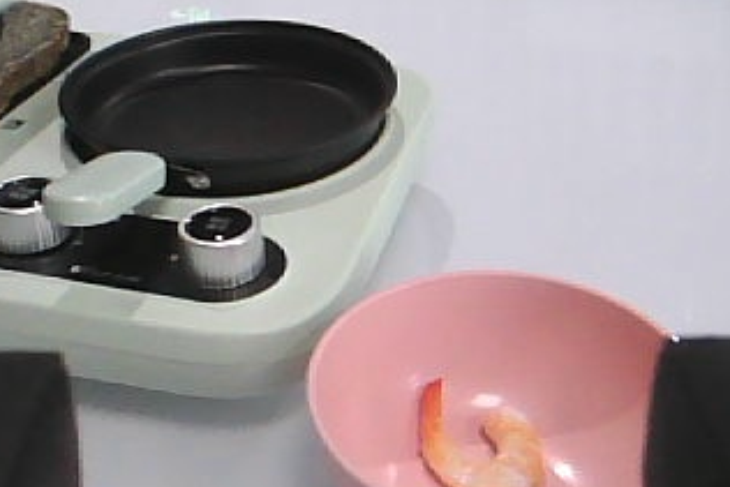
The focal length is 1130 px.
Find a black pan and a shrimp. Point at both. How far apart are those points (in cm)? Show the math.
Black pan: pixel (252, 107), depth: about 57.9 cm
Shrimp: pixel (514, 471), depth: about 40.1 cm
Gap in the image plane: about 16.7 cm
Depth gap = 57.9 - 40.1 = 17.8 cm
Straight-line distance = sqrt(gap in the image plane^2 + depth gap^2) = sqrt(16.7^2 + 17.8^2) = 24.4 cm
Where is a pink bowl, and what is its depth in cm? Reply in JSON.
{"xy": [550, 349], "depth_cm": 42.6}
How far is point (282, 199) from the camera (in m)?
0.487
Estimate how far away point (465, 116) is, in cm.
69.3
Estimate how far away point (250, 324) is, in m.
0.410
